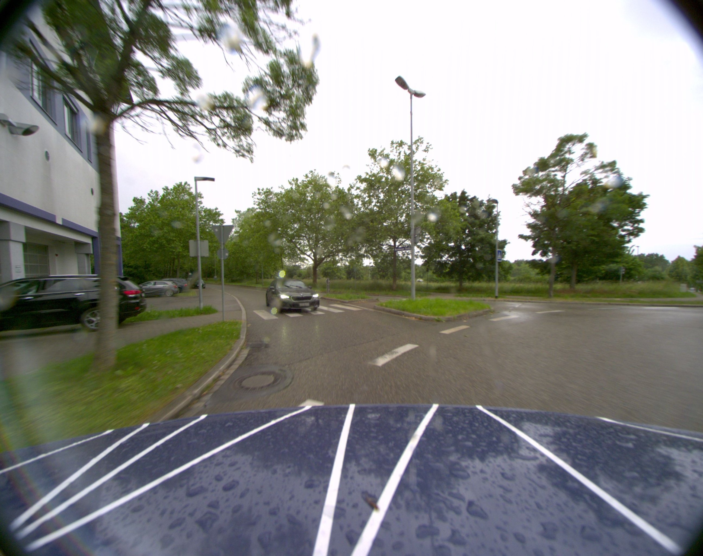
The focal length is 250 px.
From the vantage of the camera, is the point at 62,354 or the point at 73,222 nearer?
the point at 62,354

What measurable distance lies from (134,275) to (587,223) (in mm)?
55873

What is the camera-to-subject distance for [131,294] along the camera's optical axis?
7989 mm

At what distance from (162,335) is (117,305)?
6.71 ft

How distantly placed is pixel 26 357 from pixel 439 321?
1038 centimetres

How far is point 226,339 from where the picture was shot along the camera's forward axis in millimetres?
6191

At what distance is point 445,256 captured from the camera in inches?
1049

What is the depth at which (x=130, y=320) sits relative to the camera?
8.03 m

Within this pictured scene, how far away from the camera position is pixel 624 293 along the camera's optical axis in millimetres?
17910

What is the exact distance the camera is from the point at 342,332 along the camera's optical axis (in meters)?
7.43

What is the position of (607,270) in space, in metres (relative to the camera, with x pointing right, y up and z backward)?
(37.45, 1.45, -36.32)

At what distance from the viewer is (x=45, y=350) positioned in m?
5.96

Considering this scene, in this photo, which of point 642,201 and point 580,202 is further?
point 642,201

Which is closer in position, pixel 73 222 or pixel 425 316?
pixel 425 316

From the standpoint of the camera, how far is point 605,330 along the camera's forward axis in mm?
7178

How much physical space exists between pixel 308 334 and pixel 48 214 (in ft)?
53.5

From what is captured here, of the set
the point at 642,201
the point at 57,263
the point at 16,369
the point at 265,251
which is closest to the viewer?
the point at 16,369

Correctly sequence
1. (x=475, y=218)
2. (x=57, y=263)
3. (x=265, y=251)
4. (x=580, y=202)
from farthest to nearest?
1. (x=265, y=251)
2. (x=475, y=218)
3. (x=57, y=263)
4. (x=580, y=202)

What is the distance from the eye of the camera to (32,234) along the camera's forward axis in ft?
47.2

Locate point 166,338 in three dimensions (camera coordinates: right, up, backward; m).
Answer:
(-5.02, -1.55, -6.65)

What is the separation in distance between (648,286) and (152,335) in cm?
3009

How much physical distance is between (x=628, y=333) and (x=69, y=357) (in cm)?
1368

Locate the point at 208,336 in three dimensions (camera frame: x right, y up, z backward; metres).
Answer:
(-3.68, -1.42, -6.28)
